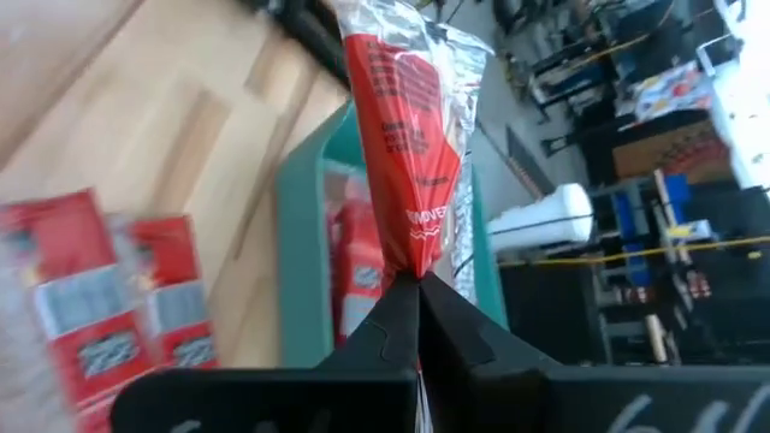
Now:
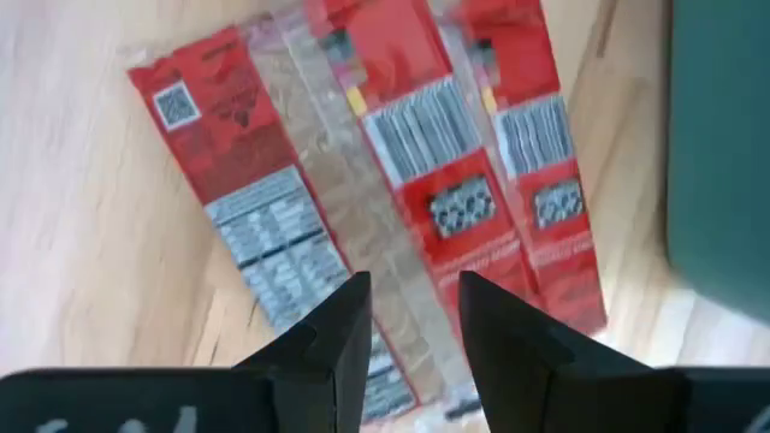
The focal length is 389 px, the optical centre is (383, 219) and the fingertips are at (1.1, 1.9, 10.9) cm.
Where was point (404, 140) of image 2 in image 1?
[66, 304]
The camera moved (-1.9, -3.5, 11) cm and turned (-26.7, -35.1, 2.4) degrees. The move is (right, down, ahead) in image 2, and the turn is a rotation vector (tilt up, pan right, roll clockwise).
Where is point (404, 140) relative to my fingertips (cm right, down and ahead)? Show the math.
In image 1: (66, 304)
Lens distortion: too large to triangulate
Depth by eye ≈ 15.3 cm
Right of the camera = (x − centre x) × depth / focal length = (404 − 383) × 15.3 / 389 = 0.8 cm
Down from the camera = (y − centre y) × depth / focal length = (140 − 219) × 15.3 / 389 = -3.1 cm
Offset = (right, down, depth) − fingertips = (0.8, -3.1, 15.3) − (1.1, 1.9, 10.9) = (-0.3, -5.0, 4.4) cm
Would the fingertips close on that exact spot? no
